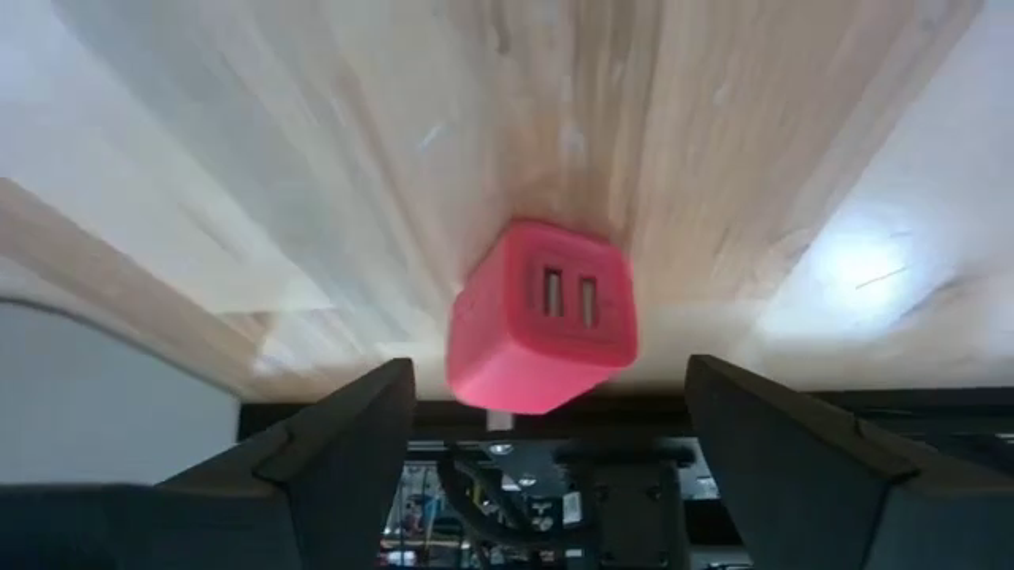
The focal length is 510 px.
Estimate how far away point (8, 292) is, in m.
0.15
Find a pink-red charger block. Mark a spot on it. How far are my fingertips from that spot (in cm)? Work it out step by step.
Where the fingertips would meet: at (558, 379), depth ≈ 11.0 cm
Pink-red charger block: at (544, 317), depth ≈ 10.8 cm
Ahead = object depth - fingertip depth = 10.8 - 11.0 = -0.2 cm
Right of the fingertips ≈ -0.3 cm
Down from the fingertips ≈ -1.3 cm
Straight-line distance = √(ahead² + right² + down²) = √((-0.2)² + (-0.3)² + (-1.3)²) = 1.3 cm
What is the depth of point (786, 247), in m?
0.13
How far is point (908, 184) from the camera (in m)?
0.10
